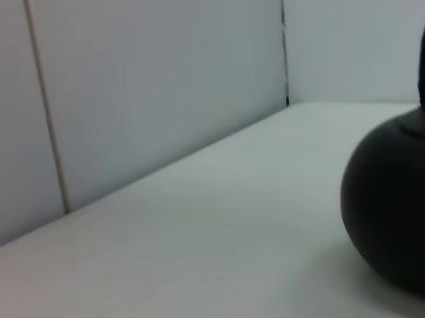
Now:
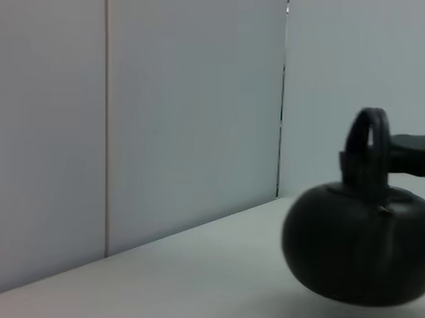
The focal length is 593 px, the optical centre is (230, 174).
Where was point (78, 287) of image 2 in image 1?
[21, 264]
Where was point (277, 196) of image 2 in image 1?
[289, 103]
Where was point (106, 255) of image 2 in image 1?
[66, 210]
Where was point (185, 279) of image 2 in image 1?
[169, 234]
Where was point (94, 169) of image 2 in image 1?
[25, 97]
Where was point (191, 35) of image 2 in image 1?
out of view
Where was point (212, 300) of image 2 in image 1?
[206, 265]
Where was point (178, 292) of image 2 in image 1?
[158, 256]
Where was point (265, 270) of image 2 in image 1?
[279, 208]
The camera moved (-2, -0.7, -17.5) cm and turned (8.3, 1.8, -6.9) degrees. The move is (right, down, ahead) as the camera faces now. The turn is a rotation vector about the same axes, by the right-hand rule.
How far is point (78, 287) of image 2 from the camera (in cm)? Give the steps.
In image 1: (21, 264)
Lens distortion: small
With the camera's turn undone = (21, 264) rotated by (-8.3, -1.8, 6.9) degrees = (-22, 327)
Parallax in x = -22 - 78 = -100 px
Pixels from centre = -22 - 230 = -252 px
Depth = (focal length * move right - pixels from centre * move ahead) / parallax = (593 * (-2) - (-252) * (-17.5)) / (-100) = (-1186 - 4410) / (-100) = -5596 / (-100) = 56.0 cm
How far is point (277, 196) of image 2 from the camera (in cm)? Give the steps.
In image 1: (289, 103)
Lens distortion: small
With the camera's turn undone = (289, 103) rotated by (-8.3, -1.8, 6.9) degrees = (273, 196)
Parallax in x = 273 - 277 = -4 px, too small to triangulate
Estimated depth: about 98.6 cm
